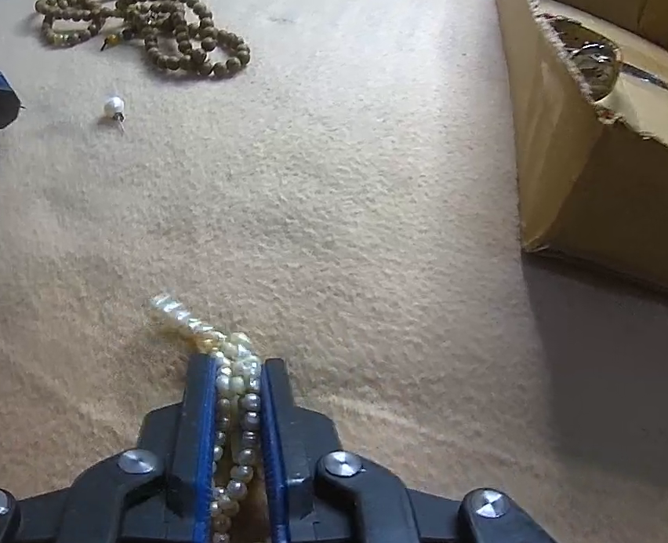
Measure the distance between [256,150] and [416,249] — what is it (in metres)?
0.07

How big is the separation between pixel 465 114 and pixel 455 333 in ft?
0.35

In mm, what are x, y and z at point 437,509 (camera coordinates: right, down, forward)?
(19, 40, 75)

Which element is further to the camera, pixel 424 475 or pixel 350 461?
pixel 424 475

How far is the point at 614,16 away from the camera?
283 millimetres

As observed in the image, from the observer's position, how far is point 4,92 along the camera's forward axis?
0.500 feet

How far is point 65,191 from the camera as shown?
6.27 inches

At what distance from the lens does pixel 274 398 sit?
10.3cm

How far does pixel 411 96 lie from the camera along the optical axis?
0.20m

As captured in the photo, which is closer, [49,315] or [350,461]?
[350,461]

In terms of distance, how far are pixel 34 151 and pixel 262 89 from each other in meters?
0.10

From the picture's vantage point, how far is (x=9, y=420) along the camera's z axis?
113mm

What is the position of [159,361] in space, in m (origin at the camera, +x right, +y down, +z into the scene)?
(-0.049, 0.026, 0.130)

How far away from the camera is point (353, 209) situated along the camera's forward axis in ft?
0.55

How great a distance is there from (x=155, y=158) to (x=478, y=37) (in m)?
0.20

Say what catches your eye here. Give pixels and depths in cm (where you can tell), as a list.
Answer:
- open cardboard box (640, 168): 11.3 cm
- pearl bracelet (237, 427)

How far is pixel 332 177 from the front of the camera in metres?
0.17

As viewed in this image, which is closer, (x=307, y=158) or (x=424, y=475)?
(x=424, y=475)
